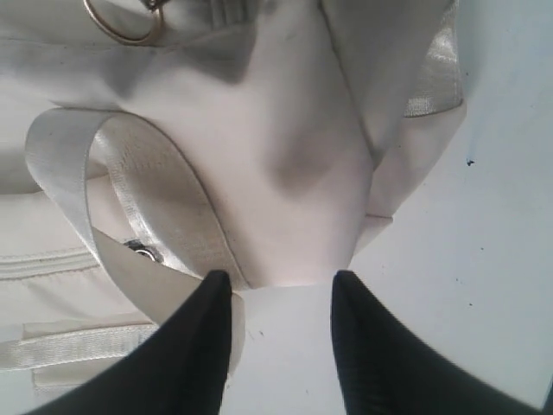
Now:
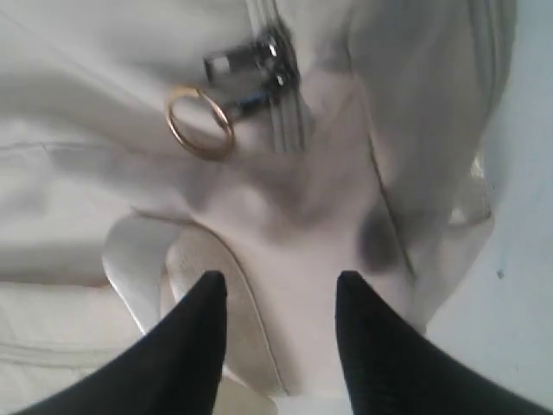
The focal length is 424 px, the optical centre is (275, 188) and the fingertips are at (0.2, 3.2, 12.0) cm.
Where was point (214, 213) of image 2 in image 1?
[144, 99]
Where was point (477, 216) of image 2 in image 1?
[448, 104]
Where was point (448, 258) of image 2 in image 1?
[415, 148]
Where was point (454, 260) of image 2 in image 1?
[422, 150]
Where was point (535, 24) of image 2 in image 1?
out of view
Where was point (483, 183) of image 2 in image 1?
[455, 69]
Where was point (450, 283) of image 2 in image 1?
[419, 174]
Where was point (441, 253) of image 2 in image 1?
[408, 143]
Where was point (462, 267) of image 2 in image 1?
[431, 157]
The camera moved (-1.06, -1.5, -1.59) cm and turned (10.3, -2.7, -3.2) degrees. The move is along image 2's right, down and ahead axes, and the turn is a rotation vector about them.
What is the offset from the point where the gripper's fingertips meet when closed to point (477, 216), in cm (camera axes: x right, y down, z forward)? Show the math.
Match in image 1: (448, 104)
Lens distortion: small
Corrected for the turn = (448, 104) rotated by (-10.3, 2.7, 3.2) degrees = (471, 191)
Disparity in y = 191 - 216 = -25 px
Pixels from centre = 191 - 188 = 3 px
Depth = (focal length × move down - pixels from centre × move ahead) / disparity = (424 × (-1.5) - 3 × (-1.59)) / (-25) = (-636 - (-4.77)) / (-25) = -631.23 / (-25) = 25.2 cm
Right of the camera = (x - centre x) × depth / focal length = (477 - 275) × 25.2 / 424 = 12.0 cm
Down from the camera = (y - centre y) × depth / focal length = (216 - 188) × 25.2 / 424 = 1.7 cm
Offset = (right, down, depth) - fingertips = (12.0, 1.7, 25.2) - (0.2, 3.2, 12.0) = (11.8, -1.5, 13.2) cm
Would closing now pinch that exact spot? no
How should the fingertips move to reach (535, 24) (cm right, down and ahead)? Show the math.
Match in image 1: out of view, so can't triangulate
Depth ≈ 25.7 cm
Right of the camera ≈ 15.6 cm
Down from the camera ≈ -9.8 cm
Offset = (right, down, depth) - fingertips = (15.6, -9.8, 25.7) - (0.2, 3.2, 12.0) = (15.4, -13.0, 13.7) cm
Would closing now pinch that exact spot? no
